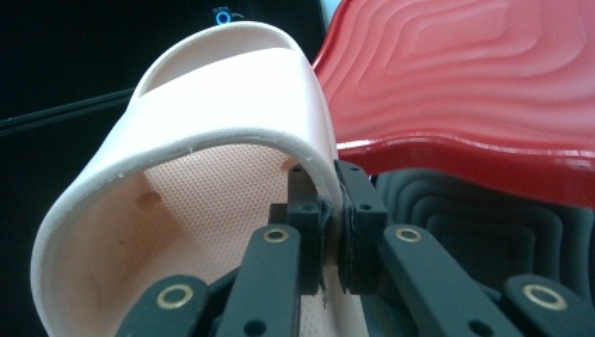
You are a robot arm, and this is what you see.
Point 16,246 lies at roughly 0.886 meters from the camera.
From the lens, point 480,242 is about 0.323 meters away.
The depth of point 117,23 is 1.033 meters.
